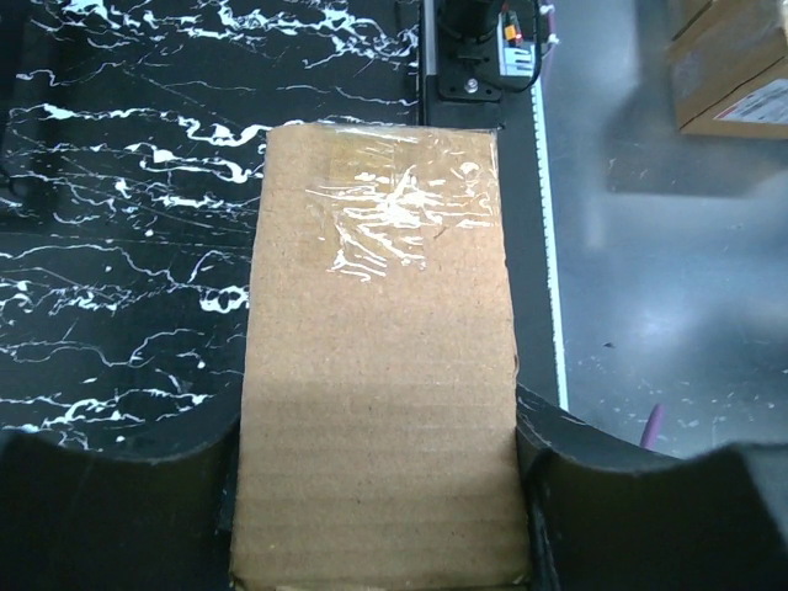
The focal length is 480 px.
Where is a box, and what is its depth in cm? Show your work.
Pixel: (378, 480)
Endpoints: (246, 357), (514, 355)
Apparent size = √((514 − 246)² + (357 − 355)²) = 268 px
True size ≈ 4.9 cm
Depth = focal length × true size ÷ apparent size = 480 × 4.9 ÷ 268 = 8.8 cm
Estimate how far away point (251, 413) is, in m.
0.082
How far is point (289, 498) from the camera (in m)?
0.079
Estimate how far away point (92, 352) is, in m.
0.426
